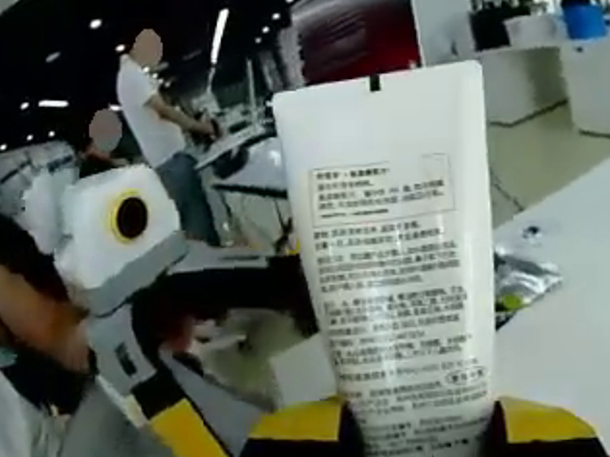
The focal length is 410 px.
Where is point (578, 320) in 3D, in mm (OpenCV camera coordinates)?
(242, 87, 304)

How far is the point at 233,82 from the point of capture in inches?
199.58

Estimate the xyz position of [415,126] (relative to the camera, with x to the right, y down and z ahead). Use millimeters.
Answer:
(28, -26, 101)

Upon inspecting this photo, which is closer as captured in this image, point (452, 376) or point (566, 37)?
point (452, 376)

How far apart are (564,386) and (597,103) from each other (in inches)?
112.85

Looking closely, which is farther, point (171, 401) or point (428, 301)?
point (171, 401)

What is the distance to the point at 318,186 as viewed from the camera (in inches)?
4.13

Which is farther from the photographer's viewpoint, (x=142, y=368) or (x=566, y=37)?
(x=566, y=37)

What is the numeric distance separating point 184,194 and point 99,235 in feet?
7.04

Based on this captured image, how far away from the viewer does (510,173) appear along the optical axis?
2.43m

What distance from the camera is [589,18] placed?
209.8cm

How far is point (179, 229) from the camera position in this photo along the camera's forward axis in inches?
9.49

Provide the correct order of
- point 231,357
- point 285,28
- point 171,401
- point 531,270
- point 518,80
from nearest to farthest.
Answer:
point 171,401 → point 531,270 → point 231,357 → point 518,80 → point 285,28

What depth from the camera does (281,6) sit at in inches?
189.99

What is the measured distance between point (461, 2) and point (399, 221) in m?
4.81

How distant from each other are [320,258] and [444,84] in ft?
0.18

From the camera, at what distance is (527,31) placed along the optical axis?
272.3cm

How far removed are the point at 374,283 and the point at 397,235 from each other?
1.3 centimetres

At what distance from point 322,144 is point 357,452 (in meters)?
0.08

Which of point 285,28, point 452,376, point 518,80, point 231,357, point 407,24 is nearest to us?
point 452,376

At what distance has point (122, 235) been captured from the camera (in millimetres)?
205

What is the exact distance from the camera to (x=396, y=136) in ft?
0.33

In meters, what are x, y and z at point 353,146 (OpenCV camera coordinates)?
(0.012, -0.021, 0.103)
